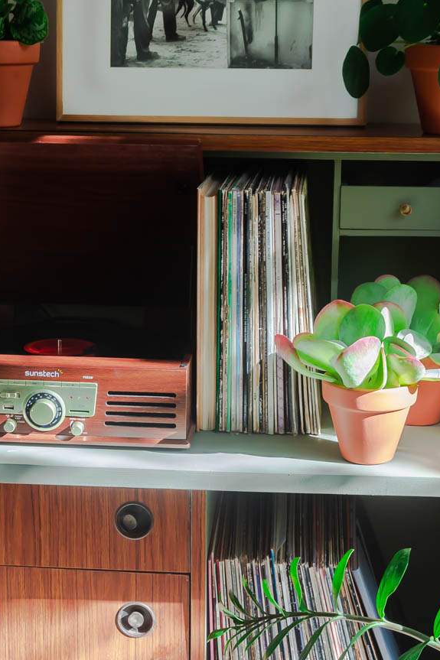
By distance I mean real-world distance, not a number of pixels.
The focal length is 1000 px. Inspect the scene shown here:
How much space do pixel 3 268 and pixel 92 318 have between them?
0.18 meters

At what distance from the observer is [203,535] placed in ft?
4.25

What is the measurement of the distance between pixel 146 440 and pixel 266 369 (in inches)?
7.5

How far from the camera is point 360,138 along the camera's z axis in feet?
4.14

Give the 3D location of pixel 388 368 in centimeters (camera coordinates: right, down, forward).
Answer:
(20, 5, 121)

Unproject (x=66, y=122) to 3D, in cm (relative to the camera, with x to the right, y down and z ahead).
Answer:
(-23, -31, 150)

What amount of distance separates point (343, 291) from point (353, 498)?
0.33 m

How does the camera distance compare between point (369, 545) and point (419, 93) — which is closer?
point (419, 93)

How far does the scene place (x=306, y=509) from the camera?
1553 millimetres

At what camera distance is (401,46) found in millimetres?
1507

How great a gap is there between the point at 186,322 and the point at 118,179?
27 cm

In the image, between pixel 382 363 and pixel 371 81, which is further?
pixel 371 81

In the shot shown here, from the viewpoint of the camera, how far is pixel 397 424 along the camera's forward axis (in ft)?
4.05

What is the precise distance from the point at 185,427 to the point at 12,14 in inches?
23.6

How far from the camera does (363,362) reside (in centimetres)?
118

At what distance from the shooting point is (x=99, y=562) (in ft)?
4.32

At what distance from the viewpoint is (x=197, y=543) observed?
1300 millimetres

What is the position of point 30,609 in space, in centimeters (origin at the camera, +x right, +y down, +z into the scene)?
(-26, 38, 134)

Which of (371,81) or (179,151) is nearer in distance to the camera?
(179,151)

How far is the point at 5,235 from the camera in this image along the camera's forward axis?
4.73 feet

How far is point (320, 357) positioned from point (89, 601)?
0.46 m
